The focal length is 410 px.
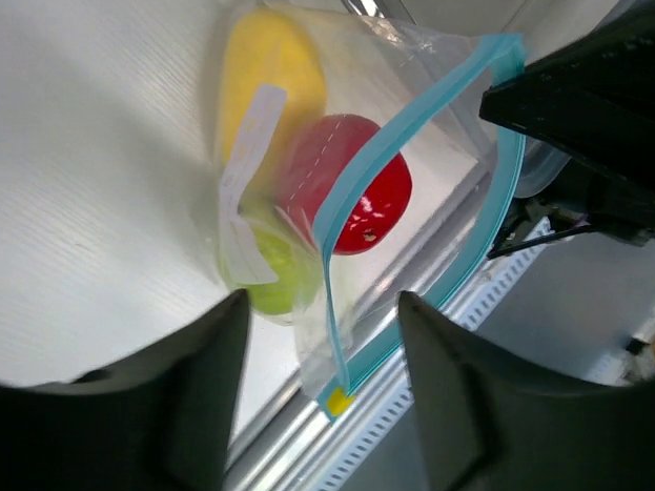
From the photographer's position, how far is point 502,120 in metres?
0.170

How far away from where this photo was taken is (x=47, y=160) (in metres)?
0.244

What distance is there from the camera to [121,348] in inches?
11.94

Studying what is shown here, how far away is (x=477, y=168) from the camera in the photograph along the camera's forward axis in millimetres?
402

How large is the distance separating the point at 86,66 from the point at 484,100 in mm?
219

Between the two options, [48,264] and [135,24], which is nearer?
[135,24]

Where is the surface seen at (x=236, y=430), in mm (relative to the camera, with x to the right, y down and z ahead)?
(-85, 173, 381)

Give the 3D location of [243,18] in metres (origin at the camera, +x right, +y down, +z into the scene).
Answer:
(-0.053, -0.143, 0.257)

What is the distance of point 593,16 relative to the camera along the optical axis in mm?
401

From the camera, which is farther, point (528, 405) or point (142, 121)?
point (142, 121)

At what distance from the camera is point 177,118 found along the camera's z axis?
26.7 cm

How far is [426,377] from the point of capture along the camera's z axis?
108mm

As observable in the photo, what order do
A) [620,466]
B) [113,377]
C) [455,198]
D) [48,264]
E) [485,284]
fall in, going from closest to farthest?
1. [620,466]
2. [113,377]
3. [48,264]
4. [455,198]
5. [485,284]

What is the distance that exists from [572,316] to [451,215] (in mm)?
320

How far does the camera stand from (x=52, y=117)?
0.237m

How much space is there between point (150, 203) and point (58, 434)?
252 mm

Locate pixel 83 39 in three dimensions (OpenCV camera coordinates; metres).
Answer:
(-0.138, -0.117, 0.232)

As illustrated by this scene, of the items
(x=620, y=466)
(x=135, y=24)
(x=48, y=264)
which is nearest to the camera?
(x=620, y=466)

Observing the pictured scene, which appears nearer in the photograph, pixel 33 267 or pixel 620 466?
pixel 620 466

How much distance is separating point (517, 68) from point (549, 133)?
0.028m

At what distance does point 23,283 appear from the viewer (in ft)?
0.852

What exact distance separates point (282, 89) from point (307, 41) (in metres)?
0.038

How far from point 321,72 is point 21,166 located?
7.60 inches
